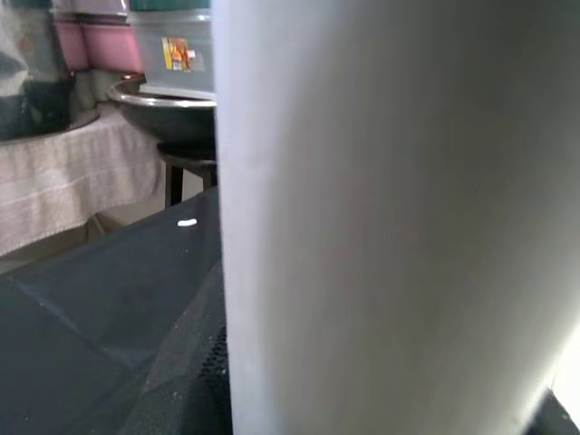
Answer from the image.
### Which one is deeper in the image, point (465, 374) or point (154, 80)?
point (154, 80)

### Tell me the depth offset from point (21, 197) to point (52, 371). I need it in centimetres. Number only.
-49.8

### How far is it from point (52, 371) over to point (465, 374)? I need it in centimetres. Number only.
27.4

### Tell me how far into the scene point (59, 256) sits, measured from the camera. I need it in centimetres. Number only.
35.7

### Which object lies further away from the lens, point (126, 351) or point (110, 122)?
point (110, 122)

